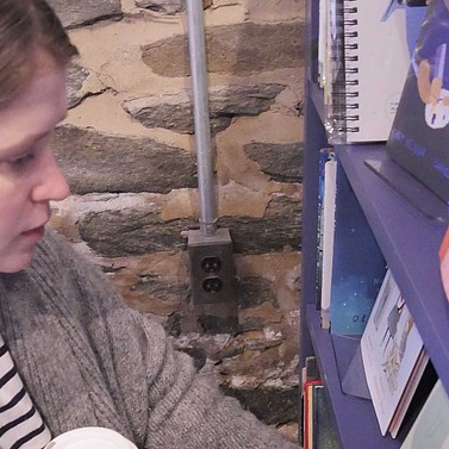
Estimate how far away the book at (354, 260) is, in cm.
125.0
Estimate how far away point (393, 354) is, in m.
1.10
